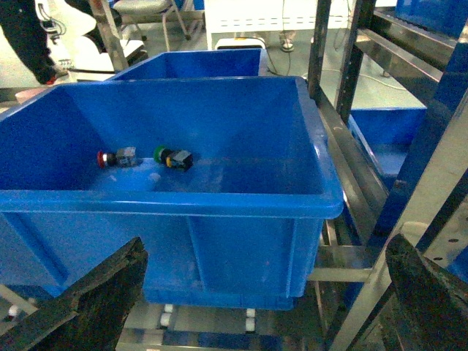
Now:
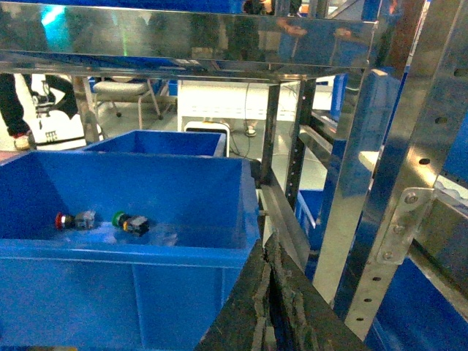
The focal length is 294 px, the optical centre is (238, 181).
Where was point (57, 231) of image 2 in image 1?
[100, 170]
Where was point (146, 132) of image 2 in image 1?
[177, 54]
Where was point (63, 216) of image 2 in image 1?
[105, 154]
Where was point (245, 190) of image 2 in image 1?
[306, 116]
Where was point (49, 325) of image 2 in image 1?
hidden
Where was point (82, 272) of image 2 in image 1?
[131, 223]
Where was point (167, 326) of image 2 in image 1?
[229, 274]
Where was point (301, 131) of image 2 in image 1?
[362, 38]
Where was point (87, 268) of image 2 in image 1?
[136, 219]
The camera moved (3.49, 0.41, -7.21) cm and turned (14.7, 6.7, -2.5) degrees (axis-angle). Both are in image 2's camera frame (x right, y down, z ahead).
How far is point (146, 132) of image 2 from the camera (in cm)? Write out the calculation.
Match in image 1: (177, 54)
Lens distortion: small
Corrected for the turn = (177, 54) rotated by (-14.7, -6.7, 2.5) degrees = (150, 131)
Parallax in x = 150 − 146 = 4 px, too small to triangulate
Estimated depth ≈ 110.3 cm
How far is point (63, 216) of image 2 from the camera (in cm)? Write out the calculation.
Match in image 1: (105, 154)
Lens distortion: small
Corrected for the turn = (105, 154) rotated by (-14.7, -6.7, 2.5) degrees = (60, 224)
Parallax in y = 224 − 216 = 8 px, too small to triangulate
Estimated depth ≈ 64.3 cm
